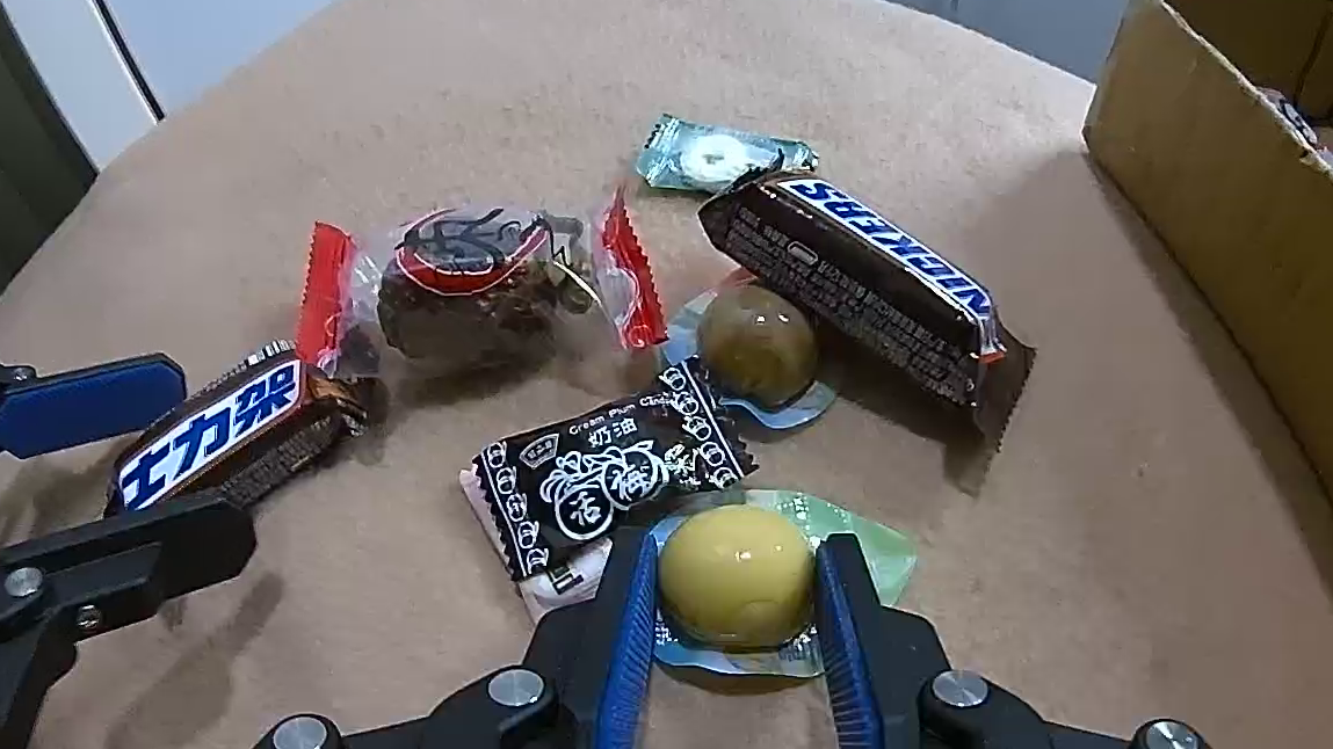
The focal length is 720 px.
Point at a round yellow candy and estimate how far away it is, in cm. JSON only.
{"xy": [732, 568], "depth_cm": 11.3}
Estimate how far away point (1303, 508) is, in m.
0.129
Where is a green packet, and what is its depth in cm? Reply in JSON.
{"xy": [886, 547], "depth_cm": 13.0}
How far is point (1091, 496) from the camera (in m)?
0.136
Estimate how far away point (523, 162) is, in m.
0.199
